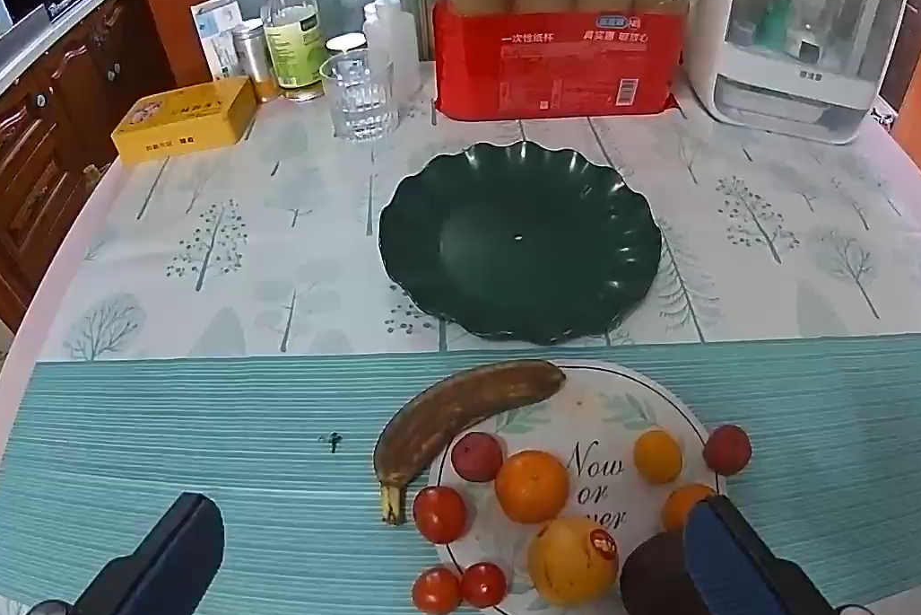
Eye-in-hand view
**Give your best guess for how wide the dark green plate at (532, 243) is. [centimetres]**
Roughly 24.0 centimetres

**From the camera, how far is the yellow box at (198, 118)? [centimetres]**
Roughly 58.4 centimetres

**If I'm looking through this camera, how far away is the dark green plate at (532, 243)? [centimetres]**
Roughly 47.2 centimetres

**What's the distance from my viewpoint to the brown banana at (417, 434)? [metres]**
Roughly 0.347 metres

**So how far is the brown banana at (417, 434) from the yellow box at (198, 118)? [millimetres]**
Roughly 496 millimetres

